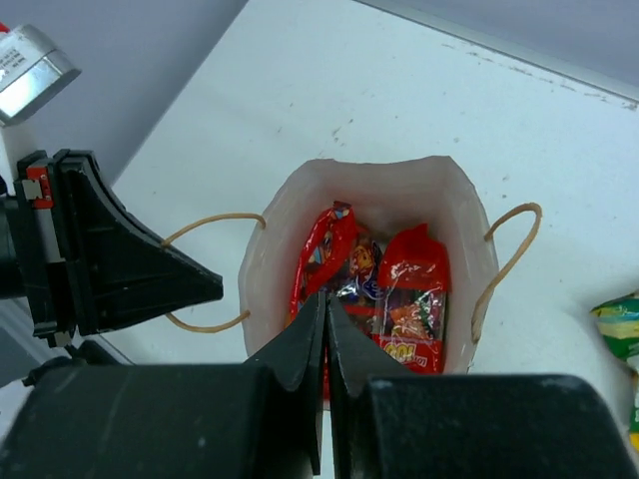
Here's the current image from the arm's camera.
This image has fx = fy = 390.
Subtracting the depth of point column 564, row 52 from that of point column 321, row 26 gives 11.1 cm.
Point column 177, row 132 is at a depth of 68.5 cm.
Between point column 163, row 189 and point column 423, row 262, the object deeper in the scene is point column 163, row 189.
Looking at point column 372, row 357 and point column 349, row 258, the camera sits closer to point column 372, row 357.
